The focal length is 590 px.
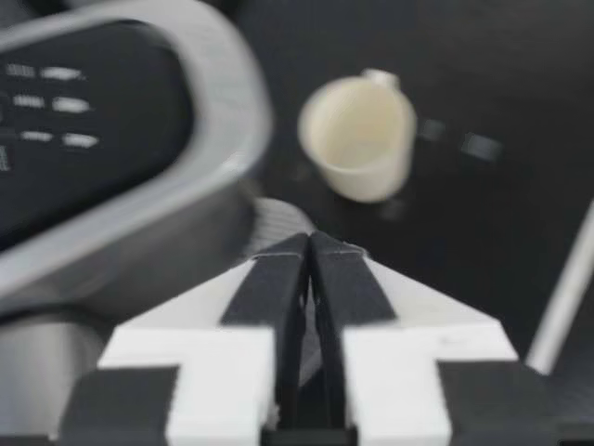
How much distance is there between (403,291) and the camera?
0.08 meters

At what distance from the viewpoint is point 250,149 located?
0.21 m

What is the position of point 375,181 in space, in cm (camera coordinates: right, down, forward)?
(4.3, -2.7, 43.6)

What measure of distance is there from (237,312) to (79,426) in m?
0.02

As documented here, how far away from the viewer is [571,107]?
472mm

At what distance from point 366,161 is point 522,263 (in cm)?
14.9

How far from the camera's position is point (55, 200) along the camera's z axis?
199 mm

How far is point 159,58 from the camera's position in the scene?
0.714 feet

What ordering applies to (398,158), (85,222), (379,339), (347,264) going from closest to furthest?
(379,339), (347,264), (85,222), (398,158)

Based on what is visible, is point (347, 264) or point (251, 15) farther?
point (251, 15)

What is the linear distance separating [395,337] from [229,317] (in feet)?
0.07

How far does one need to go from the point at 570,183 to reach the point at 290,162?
0.23 meters

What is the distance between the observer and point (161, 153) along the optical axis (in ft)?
0.67

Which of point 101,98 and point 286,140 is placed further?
point 286,140

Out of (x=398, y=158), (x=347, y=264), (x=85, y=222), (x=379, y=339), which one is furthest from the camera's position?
(x=398, y=158)

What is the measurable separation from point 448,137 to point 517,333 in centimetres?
16.5

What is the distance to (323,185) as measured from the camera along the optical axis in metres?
0.50

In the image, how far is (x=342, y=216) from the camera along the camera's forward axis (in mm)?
484

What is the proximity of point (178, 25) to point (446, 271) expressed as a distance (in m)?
0.29

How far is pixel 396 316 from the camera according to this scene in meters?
0.07

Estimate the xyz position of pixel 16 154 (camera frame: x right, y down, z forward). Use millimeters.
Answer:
(-103, -22, 204)

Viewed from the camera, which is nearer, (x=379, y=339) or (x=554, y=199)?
(x=379, y=339)

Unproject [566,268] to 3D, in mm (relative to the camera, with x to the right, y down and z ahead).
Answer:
(184, 36, 435)
